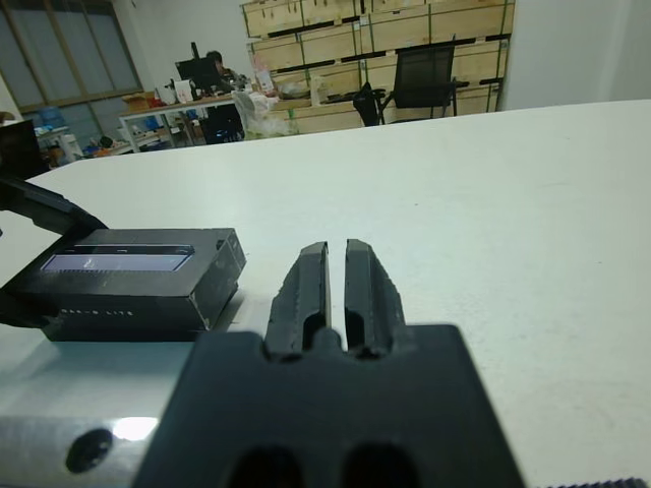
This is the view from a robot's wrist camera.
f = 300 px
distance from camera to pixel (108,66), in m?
roughly 3.672 m
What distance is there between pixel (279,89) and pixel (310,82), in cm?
roughly 28.9 cm
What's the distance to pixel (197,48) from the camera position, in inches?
roughly 128.8 in
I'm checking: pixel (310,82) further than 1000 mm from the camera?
yes
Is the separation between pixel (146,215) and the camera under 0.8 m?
yes
